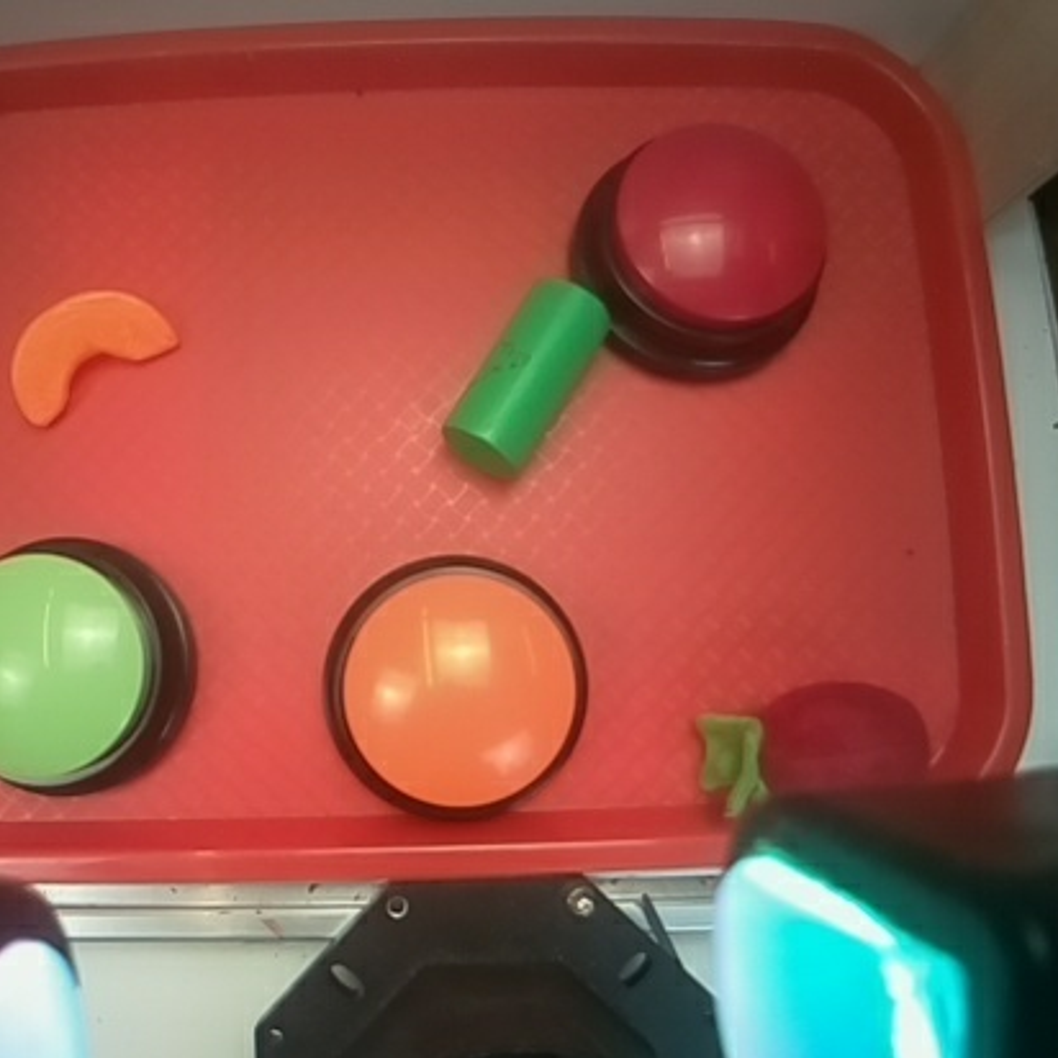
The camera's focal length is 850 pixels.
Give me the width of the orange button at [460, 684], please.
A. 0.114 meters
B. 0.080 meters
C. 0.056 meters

B

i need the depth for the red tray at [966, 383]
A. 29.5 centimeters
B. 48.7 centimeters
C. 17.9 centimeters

A

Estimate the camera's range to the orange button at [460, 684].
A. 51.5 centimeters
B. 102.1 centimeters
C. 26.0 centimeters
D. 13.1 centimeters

C

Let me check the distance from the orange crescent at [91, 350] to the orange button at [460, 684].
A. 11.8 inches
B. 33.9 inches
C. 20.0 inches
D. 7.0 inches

D

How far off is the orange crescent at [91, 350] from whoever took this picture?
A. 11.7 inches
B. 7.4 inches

A

